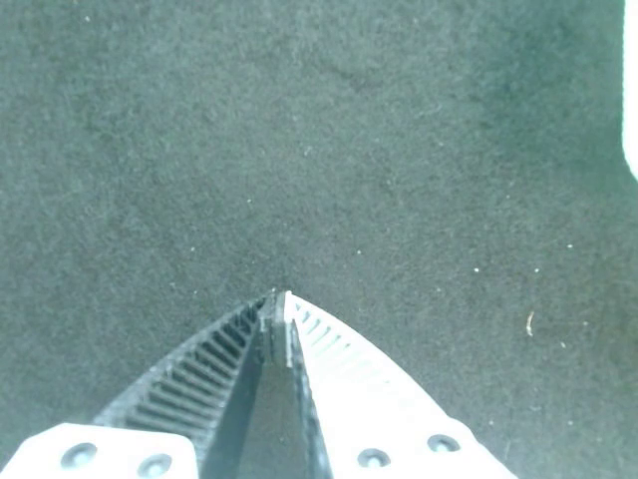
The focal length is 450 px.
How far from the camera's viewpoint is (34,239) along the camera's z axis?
162 millimetres

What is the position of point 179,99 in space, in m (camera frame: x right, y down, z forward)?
(-0.049, -0.051, 0.159)

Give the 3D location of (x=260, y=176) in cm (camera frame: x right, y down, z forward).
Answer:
(-2.0, -2.4, 15.6)

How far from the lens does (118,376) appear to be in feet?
0.521

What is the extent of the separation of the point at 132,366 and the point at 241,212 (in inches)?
2.62

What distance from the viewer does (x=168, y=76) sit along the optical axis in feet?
0.525

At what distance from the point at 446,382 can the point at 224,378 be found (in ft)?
0.271

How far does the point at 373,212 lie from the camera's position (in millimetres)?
153

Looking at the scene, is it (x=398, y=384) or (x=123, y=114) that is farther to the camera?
(x=123, y=114)

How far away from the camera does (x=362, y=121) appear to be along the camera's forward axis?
15.4 cm

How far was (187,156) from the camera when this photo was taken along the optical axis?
0.519ft

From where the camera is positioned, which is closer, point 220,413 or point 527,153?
point 220,413

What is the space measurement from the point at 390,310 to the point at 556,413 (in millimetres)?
63

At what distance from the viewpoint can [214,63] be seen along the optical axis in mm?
159

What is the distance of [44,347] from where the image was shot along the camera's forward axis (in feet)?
0.527

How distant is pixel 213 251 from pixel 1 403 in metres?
0.094

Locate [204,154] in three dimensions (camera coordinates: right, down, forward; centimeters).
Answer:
(-4.0, -3.1, 15.8)

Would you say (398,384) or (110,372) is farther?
(110,372)

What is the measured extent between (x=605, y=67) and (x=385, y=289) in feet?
0.336

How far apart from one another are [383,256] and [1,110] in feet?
0.492

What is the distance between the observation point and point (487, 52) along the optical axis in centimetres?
15.1
